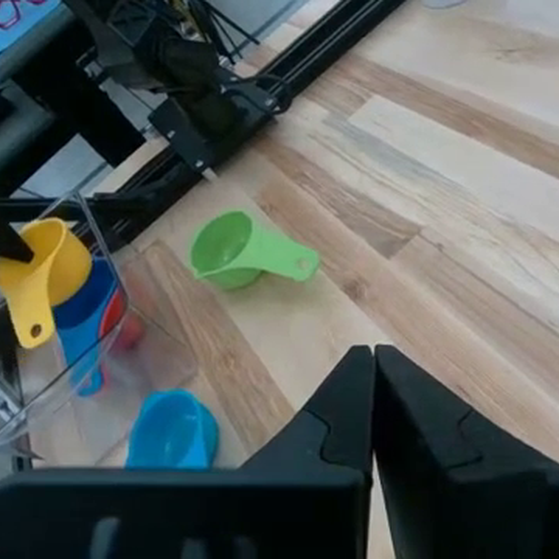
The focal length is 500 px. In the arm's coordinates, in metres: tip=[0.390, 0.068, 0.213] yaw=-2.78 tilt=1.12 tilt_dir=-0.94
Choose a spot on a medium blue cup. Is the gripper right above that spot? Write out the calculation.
Medium blue cup: at (174, 429)
Where the gripper would land: (546, 553)
Error right in the picture ≈ -0.249 m
Error up in the picture ≈ 0.104 m
Picture right, in the arm's axes = (cos(yaw), sin(yaw)) = (cos(-2.78), sin(-2.78)) = (-0.935, -0.354)
Picture up, in the arm's axes = (-sin(yaw), cos(yaw)) = (0.354, -0.935)
Move = error right * picture right + error up * picture up = -0.249 * (-0.935, -0.354) + 0.104 * (0.354, -0.935) = (0.270, -0.009) m
Target = tip + move = (0.390, 0.068) + (0.270, -0.009) = (0.660, 0.059) m
Length of the move = sqrt(0.270^2 + (-0.009)^2) = 0.270 m
Lined up (within 0.02 m)? 0.270 >= 0.02, so no
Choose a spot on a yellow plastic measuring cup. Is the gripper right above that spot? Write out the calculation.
Yellow plastic measuring cup: at (36, 284)
Where the gripper would land: (546, 553)
Error right in the picture ≈ -0.328 m
Error up in the picture ≈ 0.203 m
Picture right, in the arm's axes = (cos(yaw), sin(yaw)) = (cos(-2.78), sin(-2.78)) = (-0.935, -0.354)
Picture up, in the arm's axes = (-sin(yaw), cos(yaw)) = (0.354, -0.935)
Move = error right * picture right + error up * picture up = -0.328 * (-0.935, -0.354) + 0.203 * (0.354, -0.935) = (0.379, -0.074) m
Target = tip + move = (0.390, 0.068) + (0.379, -0.074) = (0.769, -0.006) m
Length of the move = sqrt(0.379^2 + (-0.074)^2) = 0.386 m
Lined up (within 0.02 m)? 0.386 >= 0.02, so no
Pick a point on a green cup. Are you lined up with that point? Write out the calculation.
Green cup: at (222, 266)
Where the gripper would land: (546, 553)
Error right in the picture ≈ -0.220 m
Error up in the picture ≈ 0.255 m
Picture right, in the arm's axes = (cos(yaw), sin(yaw)) = (cos(-2.78), sin(-2.78)) = (-0.935, -0.354)
Picture up, in the arm's axes = (-sin(yaw), cos(yaw)) = (0.354, -0.935)
Move = error right * picture right + error up * picture up = -0.220 * (-0.935, -0.354) + 0.255 * (0.354, -0.935) = (0.296, -0.161) m
Target = tip + move = (0.390, 0.068) + (0.296, -0.161) = (0.686, -0.093) m
Length of the move = sqrt(0.296^2 + (-0.161)^2) = 0.337 m
Lined up (within 0.02 m)? 0.337 >= 0.02, so no
